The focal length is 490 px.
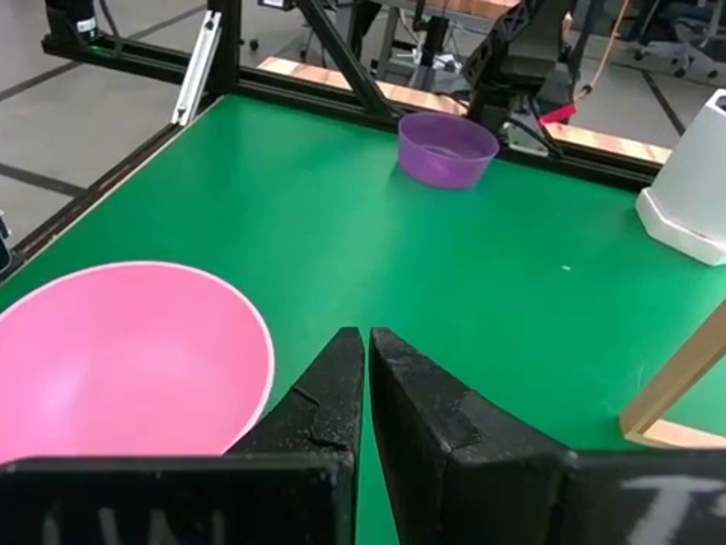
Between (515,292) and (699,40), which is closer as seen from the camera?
(515,292)

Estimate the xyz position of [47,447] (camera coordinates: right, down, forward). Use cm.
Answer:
(-16.6, 9.2, 24.6)

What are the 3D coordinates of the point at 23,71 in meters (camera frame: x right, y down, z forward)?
(-2.043, -1.209, 2.808)

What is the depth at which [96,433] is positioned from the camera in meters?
0.269

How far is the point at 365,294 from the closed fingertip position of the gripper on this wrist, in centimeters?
31.3

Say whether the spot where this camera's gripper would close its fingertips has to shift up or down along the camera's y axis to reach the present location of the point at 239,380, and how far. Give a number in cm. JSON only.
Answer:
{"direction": "down", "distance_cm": 4.4}

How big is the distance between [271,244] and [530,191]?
337 mm

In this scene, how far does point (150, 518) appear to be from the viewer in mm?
34

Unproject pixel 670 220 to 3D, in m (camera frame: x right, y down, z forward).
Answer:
(0.337, -0.057, 0.570)

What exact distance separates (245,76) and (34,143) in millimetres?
2071

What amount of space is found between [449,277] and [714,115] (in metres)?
0.315

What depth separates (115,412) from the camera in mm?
282

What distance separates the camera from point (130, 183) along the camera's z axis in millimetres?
488

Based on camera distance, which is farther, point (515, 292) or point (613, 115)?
point (613, 115)

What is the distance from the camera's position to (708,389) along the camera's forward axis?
41.0cm

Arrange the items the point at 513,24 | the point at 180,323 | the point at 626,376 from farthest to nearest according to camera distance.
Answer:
the point at 513,24 → the point at 626,376 → the point at 180,323

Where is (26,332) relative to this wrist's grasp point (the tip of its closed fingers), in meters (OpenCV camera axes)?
(-0.186, 0.014, 0.146)

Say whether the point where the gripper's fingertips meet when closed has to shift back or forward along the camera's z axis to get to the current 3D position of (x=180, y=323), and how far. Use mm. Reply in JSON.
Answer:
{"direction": "forward", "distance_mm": 196}

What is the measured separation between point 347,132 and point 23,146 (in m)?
2.240

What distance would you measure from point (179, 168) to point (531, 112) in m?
0.475

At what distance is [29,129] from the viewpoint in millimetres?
2319

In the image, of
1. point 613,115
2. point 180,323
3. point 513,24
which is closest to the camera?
point 180,323

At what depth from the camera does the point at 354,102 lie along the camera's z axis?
0.710 metres

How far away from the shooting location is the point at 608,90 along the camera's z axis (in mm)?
4209

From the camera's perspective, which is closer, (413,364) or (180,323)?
(413,364)

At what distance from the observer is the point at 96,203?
1.483 ft

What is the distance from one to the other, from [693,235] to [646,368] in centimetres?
22.1
